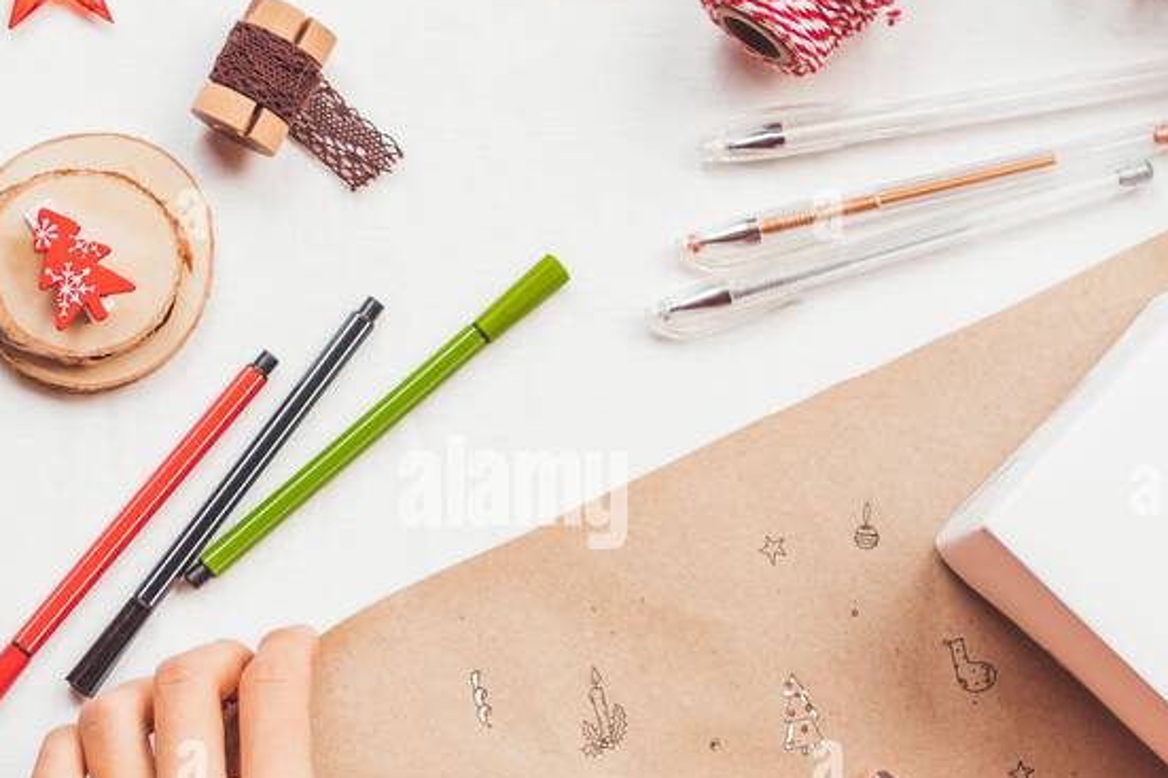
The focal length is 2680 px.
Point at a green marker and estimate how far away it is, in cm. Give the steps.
Pixel: (378, 418)
Edge pixels: (189, 581), (558, 263)
Span in pixels = √((558 - 189)² + (581 - 263)²) = 487 px
Actual span ≈ 13.8 cm
Depth = focal length × actual span / span in pixels = 2680 × 13.8 / 487 = 75.9 cm
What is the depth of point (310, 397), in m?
0.765
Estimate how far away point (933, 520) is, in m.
0.775
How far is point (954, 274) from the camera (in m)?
0.782
